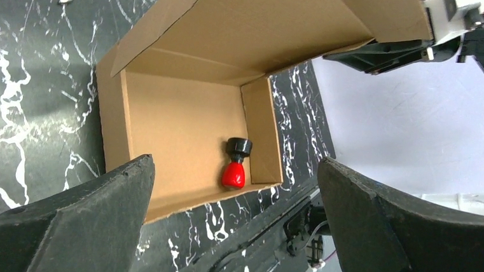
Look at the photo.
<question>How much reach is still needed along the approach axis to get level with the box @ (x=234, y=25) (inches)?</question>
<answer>About 6.7 in, forward only.</answer>
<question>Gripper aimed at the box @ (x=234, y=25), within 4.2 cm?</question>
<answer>Yes.</answer>
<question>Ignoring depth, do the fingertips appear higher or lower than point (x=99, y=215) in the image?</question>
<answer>The fingertips are higher in the image.</answer>
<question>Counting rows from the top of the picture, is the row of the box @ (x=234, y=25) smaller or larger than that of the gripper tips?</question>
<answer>The row number is smaller for the box @ (x=234, y=25).</answer>
